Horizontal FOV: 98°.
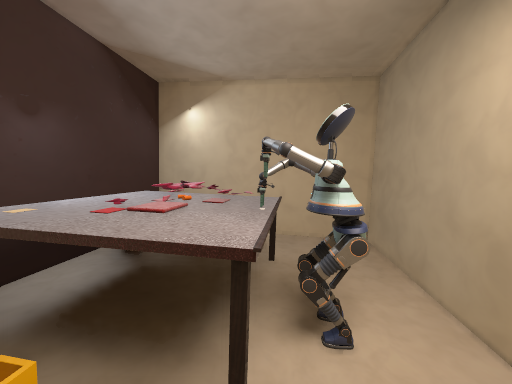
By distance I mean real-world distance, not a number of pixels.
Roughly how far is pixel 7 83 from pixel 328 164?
2709 millimetres

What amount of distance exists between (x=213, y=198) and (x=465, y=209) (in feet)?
6.79

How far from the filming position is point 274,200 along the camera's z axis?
237.2 cm

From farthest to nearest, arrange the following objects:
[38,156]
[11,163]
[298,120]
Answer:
[298,120], [38,156], [11,163]

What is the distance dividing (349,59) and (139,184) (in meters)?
3.60

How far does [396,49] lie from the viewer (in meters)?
2.71

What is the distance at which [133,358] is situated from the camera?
1231 mm

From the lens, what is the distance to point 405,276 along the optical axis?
2373 mm

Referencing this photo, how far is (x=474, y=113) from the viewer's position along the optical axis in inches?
63.13

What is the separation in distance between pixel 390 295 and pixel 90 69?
13.180 feet

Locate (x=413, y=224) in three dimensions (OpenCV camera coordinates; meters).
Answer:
(1.643, 0.339, 2.320)

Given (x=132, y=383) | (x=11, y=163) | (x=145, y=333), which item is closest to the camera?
(x=132, y=383)

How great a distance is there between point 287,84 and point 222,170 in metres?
1.79

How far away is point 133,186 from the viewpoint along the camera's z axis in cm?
346.6

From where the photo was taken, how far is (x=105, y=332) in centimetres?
141.9

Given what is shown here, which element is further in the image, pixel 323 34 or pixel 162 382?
pixel 323 34

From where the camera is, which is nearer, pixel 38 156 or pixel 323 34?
pixel 38 156

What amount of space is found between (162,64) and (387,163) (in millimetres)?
3520

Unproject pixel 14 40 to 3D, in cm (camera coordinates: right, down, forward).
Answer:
(-208.8, -131.0, 192.4)

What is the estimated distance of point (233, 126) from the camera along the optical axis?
3.83 meters

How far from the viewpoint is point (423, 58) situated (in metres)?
2.28

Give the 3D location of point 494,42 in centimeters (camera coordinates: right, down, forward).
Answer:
(157.4, -98.7, 146.8)

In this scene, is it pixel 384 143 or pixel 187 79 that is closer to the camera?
pixel 384 143
